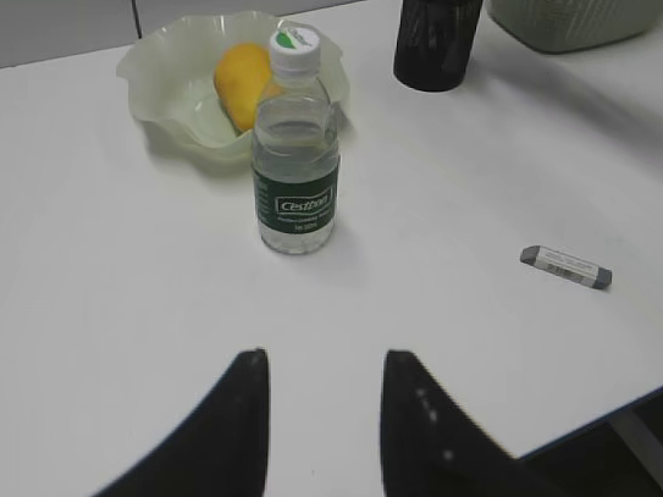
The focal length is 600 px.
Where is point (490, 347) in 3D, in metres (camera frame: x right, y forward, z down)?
(0.109, 0.419, 0.068)

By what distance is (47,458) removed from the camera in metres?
0.351

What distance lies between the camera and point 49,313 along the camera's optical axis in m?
0.420

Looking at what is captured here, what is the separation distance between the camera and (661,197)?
53.1 cm

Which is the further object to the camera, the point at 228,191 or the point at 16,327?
the point at 228,191

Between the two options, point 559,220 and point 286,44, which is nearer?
point 286,44

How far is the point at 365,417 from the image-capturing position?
379 mm

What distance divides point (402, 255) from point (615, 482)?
34.51 inches

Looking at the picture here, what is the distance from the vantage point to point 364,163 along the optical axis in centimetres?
54.4

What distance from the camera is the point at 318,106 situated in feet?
1.252

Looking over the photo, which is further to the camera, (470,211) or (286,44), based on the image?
(470,211)

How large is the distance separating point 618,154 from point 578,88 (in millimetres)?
108

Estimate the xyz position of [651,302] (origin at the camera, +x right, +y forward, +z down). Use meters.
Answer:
(0.234, 0.453, 0.039)

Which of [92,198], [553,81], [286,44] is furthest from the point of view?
[553,81]

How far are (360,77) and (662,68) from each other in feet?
1.094

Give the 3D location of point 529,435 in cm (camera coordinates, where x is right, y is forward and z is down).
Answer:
(12.1, 37.8, 11.4)

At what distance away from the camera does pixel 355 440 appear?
0.369 metres

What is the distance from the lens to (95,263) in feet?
1.482

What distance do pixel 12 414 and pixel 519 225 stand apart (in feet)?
1.289

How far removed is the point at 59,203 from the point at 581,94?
0.519 m

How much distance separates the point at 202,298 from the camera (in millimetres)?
434

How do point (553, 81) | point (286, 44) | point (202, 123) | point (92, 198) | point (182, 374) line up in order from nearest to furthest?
point (286, 44) → point (182, 374) → point (92, 198) → point (202, 123) → point (553, 81)

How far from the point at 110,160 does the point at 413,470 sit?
19.75 inches
